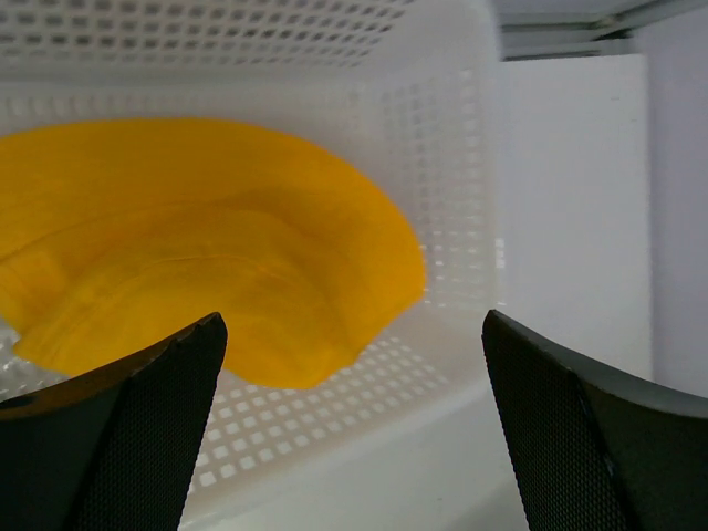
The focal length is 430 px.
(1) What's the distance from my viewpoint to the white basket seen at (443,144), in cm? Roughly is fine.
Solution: Around 29 cm
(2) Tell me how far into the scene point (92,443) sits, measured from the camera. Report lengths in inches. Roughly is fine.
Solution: Around 3 in
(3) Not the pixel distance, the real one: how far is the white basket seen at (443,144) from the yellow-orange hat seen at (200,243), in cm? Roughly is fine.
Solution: Around 17 cm
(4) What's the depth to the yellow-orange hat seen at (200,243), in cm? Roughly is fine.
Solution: Around 24 cm
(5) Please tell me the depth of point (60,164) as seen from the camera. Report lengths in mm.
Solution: Around 224 mm
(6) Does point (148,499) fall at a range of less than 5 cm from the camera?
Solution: No
